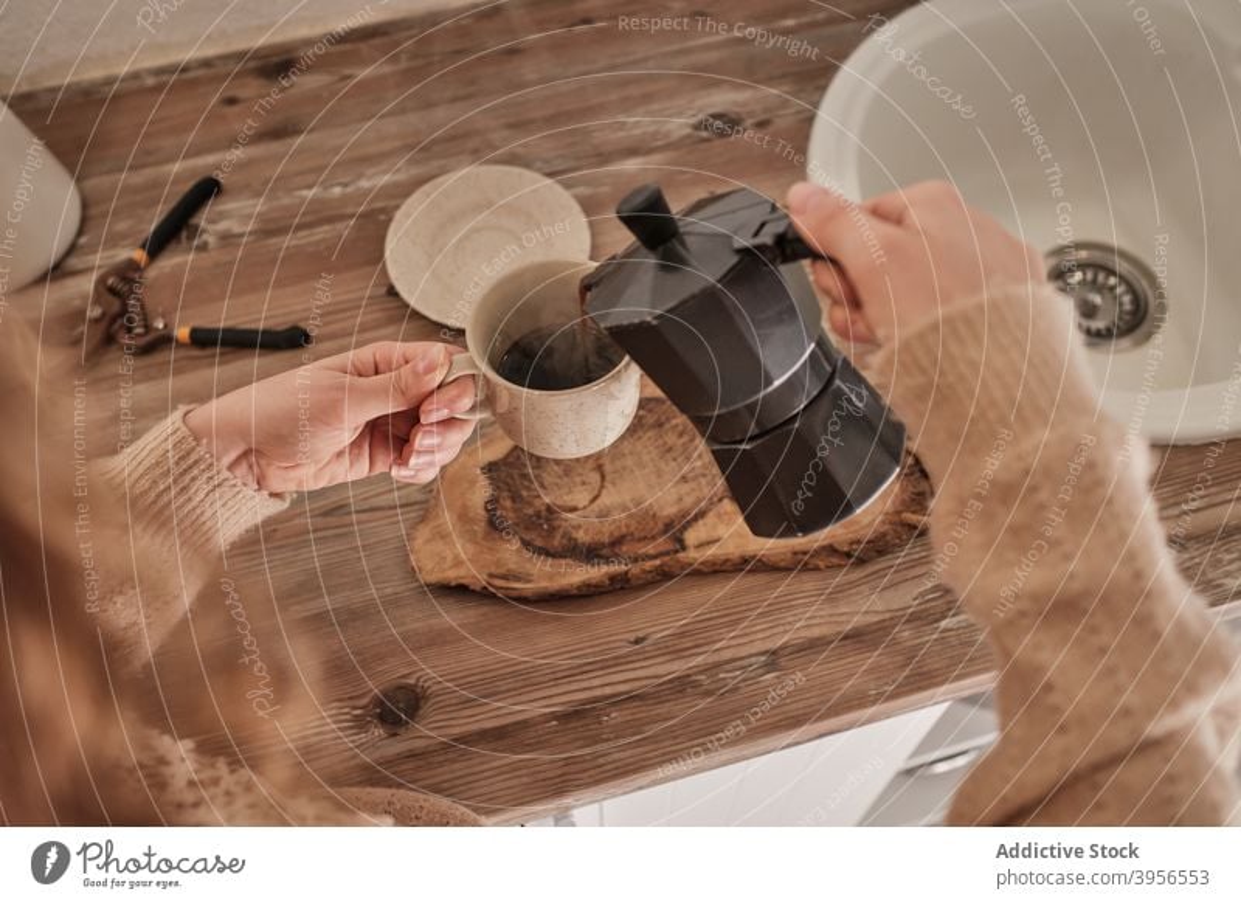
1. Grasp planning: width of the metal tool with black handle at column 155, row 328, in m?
0.103 m
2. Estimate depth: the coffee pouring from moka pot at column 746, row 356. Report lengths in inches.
19.1 in
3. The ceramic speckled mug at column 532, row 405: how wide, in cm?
8.1 cm
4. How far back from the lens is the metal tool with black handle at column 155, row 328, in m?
0.638 m
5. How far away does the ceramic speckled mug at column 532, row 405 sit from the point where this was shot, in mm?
532 mm
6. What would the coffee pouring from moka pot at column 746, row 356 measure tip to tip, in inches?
6.3 in
